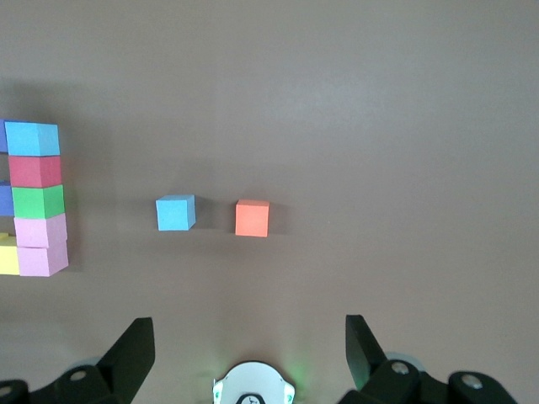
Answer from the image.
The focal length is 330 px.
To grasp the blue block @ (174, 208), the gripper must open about 7.0 cm.
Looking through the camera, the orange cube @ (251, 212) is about 61.9 cm away.
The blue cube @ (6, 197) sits 63.3 cm from the camera.
